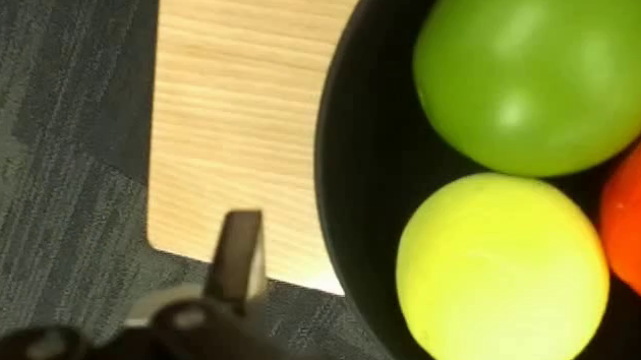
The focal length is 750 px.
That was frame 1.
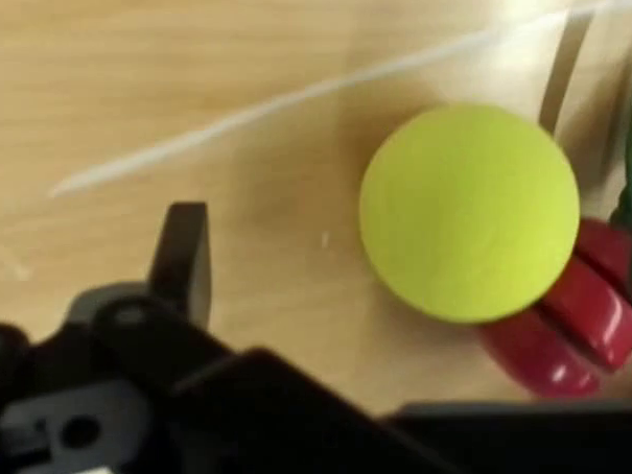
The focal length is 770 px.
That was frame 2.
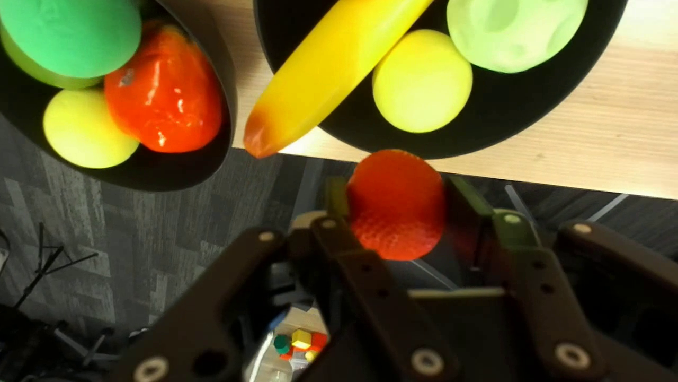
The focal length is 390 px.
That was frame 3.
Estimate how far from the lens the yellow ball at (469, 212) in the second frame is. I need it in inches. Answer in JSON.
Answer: {"value_in": 7.5}
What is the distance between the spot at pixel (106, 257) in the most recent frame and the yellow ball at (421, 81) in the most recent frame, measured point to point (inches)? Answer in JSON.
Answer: {"value_in": 84.2}
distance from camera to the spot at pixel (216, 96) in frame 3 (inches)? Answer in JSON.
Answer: {"value_in": 10.1}
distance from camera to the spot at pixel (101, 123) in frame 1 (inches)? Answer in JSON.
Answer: {"value_in": 46.0}
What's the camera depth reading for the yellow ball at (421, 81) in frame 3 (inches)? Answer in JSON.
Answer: {"value_in": 9.3}
